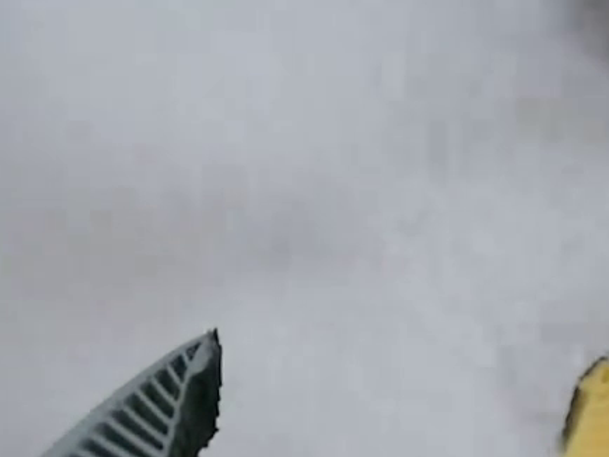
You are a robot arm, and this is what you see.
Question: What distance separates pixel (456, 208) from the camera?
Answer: 0.218 m

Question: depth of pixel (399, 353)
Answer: 0.212 m

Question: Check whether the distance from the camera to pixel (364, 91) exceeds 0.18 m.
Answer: yes

